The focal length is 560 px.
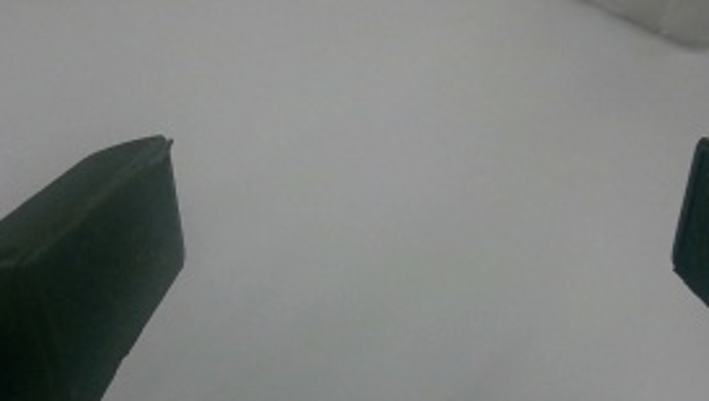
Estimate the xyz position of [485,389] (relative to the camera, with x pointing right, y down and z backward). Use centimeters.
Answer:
(4.3, 6.1, -18.2)

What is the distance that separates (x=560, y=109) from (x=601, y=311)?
121 millimetres

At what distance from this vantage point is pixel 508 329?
19.7cm

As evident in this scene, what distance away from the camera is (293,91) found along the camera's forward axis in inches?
11.14

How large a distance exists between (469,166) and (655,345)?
0.104 m

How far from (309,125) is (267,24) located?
92mm

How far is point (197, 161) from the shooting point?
247 mm

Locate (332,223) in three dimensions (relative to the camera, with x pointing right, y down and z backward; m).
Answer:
(-0.008, 0.009, -0.227)

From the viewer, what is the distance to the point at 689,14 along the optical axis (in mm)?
319

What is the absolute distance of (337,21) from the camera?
1.085ft

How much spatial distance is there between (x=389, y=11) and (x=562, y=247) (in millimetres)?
191

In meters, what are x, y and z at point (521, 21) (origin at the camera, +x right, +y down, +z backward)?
(0.105, -0.112, -0.342)

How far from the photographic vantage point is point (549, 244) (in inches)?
8.83

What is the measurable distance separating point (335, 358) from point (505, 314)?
0.063 meters

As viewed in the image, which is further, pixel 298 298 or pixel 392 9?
pixel 392 9

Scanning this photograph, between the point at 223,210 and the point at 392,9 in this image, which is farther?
the point at 392,9

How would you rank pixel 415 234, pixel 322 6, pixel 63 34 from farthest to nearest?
pixel 322 6
pixel 63 34
pixel 415 234

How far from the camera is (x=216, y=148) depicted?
253 mm

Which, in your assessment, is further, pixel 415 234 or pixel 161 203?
pixel 415 234

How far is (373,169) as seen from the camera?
0.249 m

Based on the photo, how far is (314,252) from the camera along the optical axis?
0.712 feet

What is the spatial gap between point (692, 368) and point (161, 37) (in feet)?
0.960

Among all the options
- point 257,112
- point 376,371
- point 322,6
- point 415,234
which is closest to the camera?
point 376,371
